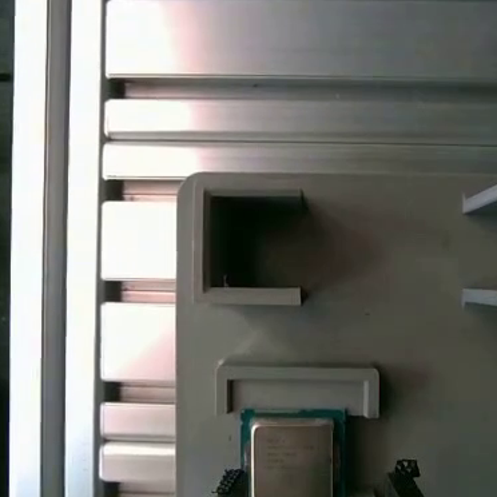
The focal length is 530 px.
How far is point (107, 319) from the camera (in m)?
0.210
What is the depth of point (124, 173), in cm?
20.9
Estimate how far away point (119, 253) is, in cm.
20.9
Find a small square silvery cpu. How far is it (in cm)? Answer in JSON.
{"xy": [291, 449], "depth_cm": 18.6}
